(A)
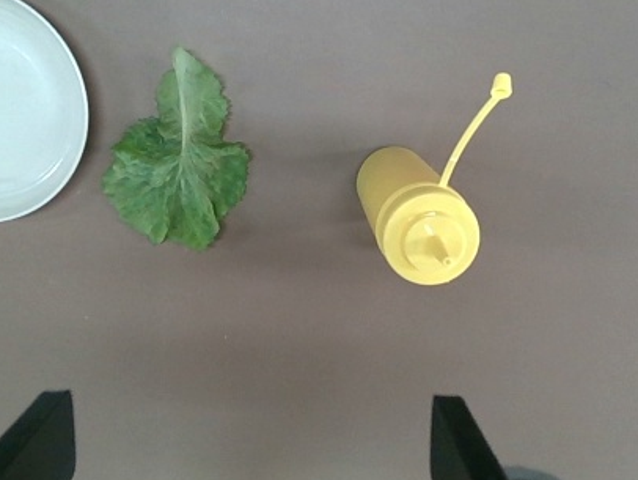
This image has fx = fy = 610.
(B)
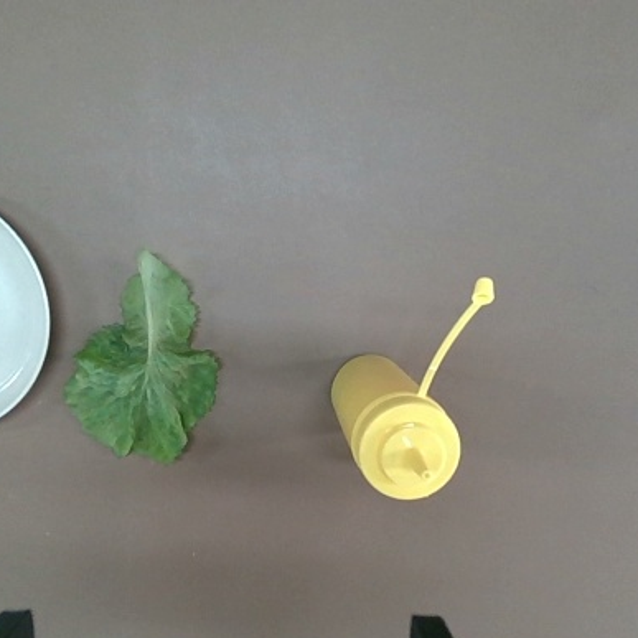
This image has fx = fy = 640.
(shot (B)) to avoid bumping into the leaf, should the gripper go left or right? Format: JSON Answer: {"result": "right"}
